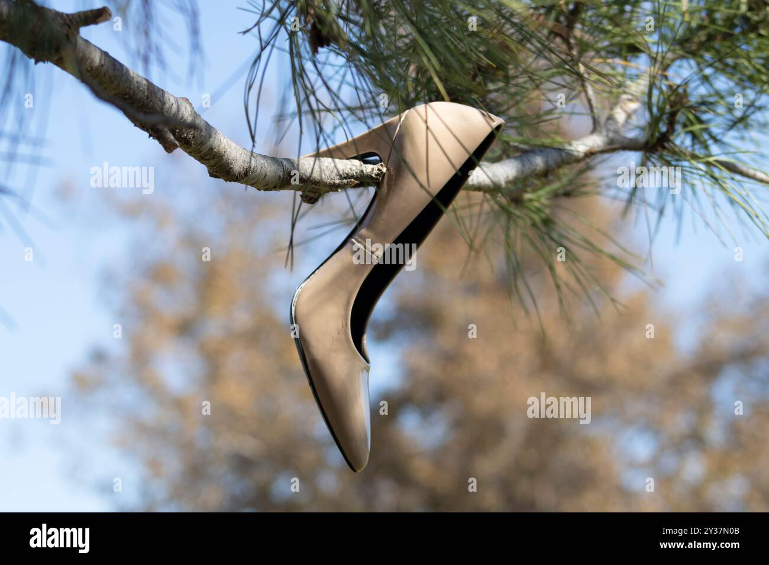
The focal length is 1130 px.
the point at [155, 108] vs the point at [349, 370], which is further away
(a) the point at [349, 370]
(b) the point at [155, 108]
a
Looking at this photo, what's the depth of the beige high heel shoe @ [371, 250]?
(a) 66.8 centimetres
(b) 44.6 centimetres
a
depth of the point at [333, 315]
(a) 30.4 centimetres
(b) 14.1 centimetres
(c) 6.6 centimetres
(d) 65.3 centimetres
d
depth from camera for the point at [346, 418]
(a) 39.4 centimetres
(b) 14.4 centimetres
(c) 23.8 centimetres
(d) 65.1 centimetres
d
what's the real distance the beige high heel shoe @ [371, 250] to the point at [333, 315]
(a) 4.6 centimetres
(b) 9.6 centimetres
(c) 2.2 centimetres
a
